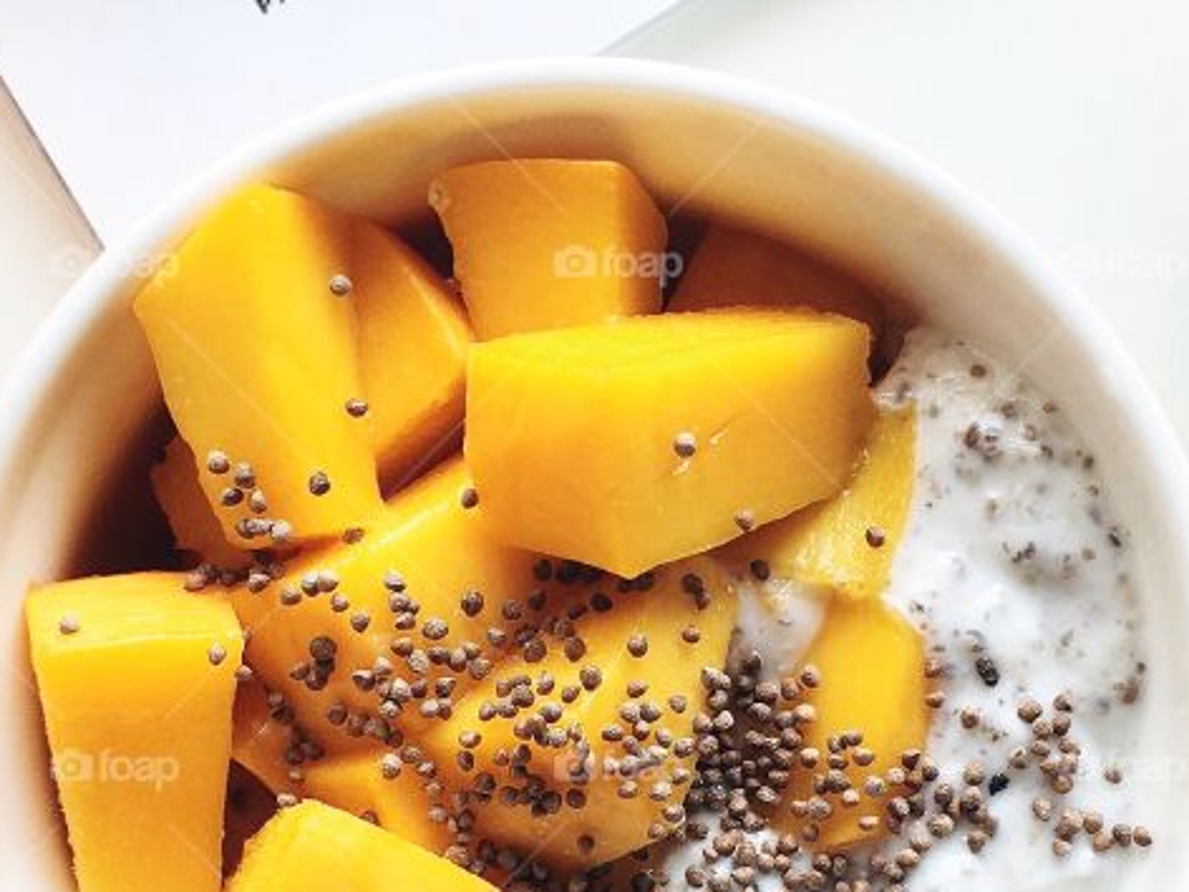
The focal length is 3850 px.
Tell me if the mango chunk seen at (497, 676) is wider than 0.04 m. no
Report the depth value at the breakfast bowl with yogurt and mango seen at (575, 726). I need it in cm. 35.7
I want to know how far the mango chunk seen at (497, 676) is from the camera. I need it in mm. 360
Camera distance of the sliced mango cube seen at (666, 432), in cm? 35.1
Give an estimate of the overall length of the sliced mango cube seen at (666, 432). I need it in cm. 3.7
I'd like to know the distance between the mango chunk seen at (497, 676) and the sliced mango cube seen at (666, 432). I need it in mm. 29
